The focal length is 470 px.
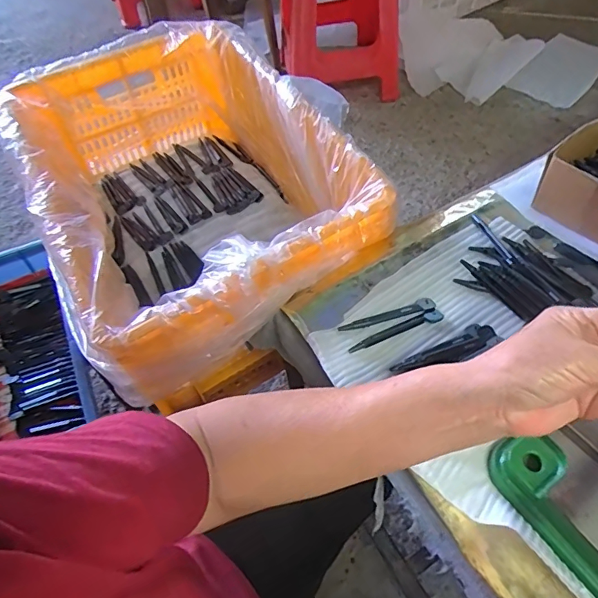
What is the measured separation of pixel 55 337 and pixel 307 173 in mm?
433

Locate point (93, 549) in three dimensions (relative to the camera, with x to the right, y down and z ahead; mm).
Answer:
(-95, 116, 219)

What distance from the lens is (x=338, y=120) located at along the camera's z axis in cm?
85.1

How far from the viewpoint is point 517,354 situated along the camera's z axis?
0.27m

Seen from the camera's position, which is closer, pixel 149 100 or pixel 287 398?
pixel 287 398

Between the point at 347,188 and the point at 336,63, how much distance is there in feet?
3.39

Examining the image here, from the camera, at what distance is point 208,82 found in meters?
0.75

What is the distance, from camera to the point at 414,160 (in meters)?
1.34

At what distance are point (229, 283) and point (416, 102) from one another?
1263 mm

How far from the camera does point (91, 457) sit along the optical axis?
0.25 metres

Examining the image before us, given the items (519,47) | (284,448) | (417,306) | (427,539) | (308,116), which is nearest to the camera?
(284,448)

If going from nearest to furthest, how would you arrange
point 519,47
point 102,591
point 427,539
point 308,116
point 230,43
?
point 102,591
point 427,539
point 308,116
point 230,43
point 519,47

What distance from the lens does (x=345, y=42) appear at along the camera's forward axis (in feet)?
5.33

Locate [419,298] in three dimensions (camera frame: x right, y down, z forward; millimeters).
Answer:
(119, 0, 465)

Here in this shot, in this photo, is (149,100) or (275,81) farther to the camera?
(149,100)

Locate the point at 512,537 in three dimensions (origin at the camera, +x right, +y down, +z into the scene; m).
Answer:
(0.154, 0.171, 0.343)

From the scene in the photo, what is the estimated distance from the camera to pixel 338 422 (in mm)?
300

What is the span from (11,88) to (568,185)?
66.4 cm

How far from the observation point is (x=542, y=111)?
1.40 m

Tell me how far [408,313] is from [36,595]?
35.8cm

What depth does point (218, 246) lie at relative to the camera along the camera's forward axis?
1.610 ft

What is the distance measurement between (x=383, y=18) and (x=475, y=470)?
3.995 ft

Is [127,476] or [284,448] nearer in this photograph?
[127,476]
